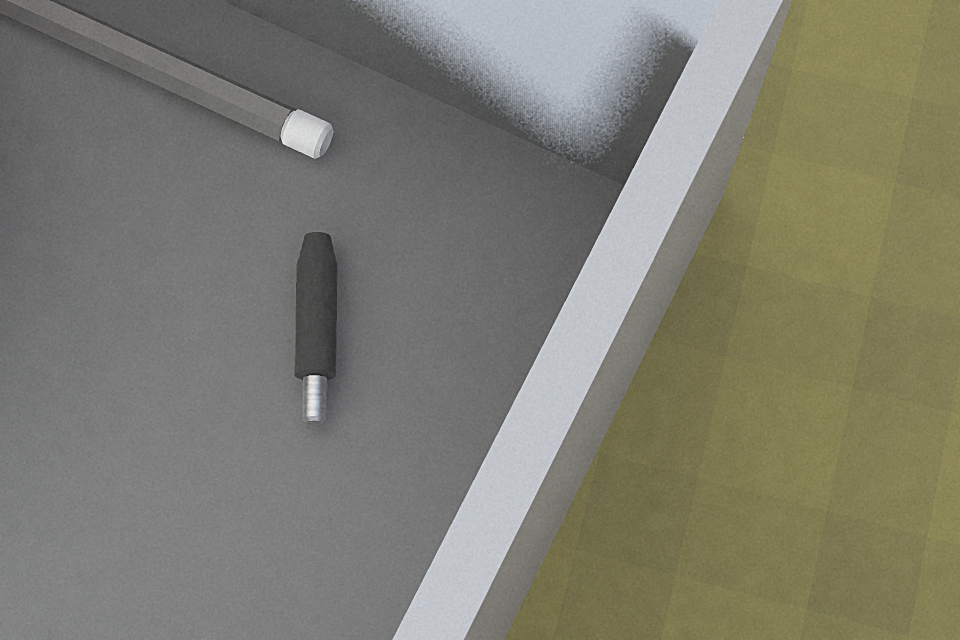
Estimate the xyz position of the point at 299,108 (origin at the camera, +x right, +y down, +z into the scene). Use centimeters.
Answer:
(-4.3, -5.0, 43.9)

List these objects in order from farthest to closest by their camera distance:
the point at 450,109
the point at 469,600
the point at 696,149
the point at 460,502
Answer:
1. the point at 450,109
2. the point at 460,502
3. the point at 696,149
4. the point at 469,600

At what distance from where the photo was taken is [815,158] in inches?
17.31

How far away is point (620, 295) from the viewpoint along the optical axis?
302 millimetres

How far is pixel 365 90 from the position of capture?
0.441m

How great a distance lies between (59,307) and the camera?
0.424 metres

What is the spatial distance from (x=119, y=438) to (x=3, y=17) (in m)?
0.110

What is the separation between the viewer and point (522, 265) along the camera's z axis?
1.403 feet

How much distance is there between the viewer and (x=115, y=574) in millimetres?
405

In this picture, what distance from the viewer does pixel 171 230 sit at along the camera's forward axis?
0.430 meters

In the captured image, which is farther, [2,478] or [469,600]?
[2,478]

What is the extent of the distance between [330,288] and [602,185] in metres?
0.069

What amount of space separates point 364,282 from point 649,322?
0.077m

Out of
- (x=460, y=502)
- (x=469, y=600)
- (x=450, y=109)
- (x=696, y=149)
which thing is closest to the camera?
(x=469, y=600)

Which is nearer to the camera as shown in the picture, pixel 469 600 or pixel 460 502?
pixel 469 600

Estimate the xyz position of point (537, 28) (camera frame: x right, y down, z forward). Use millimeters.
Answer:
(12, -60, 382)

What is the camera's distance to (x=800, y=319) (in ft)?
1.401

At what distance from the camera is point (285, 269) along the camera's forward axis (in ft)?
1.400

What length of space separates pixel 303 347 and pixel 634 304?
121 mm

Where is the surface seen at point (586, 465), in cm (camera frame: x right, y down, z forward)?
(2.3, 3.2, 40.1)

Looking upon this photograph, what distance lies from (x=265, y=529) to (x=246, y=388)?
33 mm

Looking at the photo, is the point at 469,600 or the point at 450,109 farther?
the point at 450,109

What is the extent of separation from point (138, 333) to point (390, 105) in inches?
3.16
